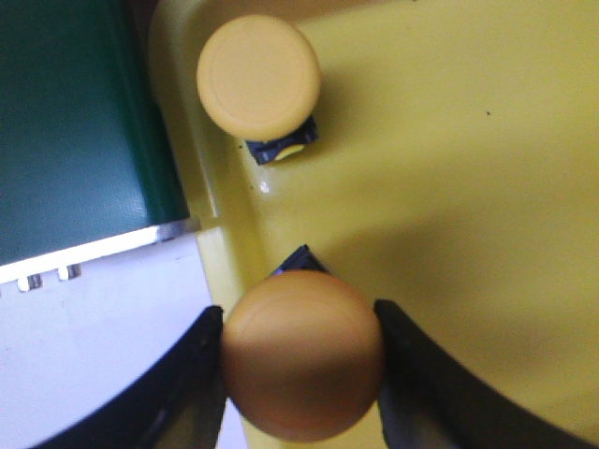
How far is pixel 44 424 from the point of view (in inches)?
8.64

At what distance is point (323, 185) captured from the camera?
0.716 ft

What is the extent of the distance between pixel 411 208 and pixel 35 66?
0.161 metres

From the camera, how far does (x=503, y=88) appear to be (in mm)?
219

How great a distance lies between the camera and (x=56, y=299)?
0.724ft

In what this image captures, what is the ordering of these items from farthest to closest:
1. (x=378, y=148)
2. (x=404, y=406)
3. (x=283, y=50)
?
1. (x=378, y=148)
2. (x=283, y=50)
3. (x=404, y=406)

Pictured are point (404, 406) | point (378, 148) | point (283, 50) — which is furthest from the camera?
point (378, 148)

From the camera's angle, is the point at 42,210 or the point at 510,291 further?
the point at 510,291

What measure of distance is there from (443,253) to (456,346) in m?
0.044

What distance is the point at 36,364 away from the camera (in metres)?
0.220

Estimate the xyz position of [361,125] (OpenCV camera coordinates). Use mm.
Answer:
(31, -42, 219)

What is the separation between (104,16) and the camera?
0.500 feet

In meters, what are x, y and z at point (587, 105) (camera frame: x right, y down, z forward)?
(0.137, -0.051, 0.219)

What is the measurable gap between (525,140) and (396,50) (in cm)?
7.4

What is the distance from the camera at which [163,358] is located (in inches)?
3.45

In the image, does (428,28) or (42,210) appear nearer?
(42,210)

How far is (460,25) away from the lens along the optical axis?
0.219 m

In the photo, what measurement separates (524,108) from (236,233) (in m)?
0.147

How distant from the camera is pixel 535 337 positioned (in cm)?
21.9

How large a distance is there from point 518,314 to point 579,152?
8.2 centimetres

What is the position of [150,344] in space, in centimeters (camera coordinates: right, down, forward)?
(-7.0, 6.2, 22.0)

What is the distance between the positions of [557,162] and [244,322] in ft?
0.616

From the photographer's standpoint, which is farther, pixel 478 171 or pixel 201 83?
pixel 478 171
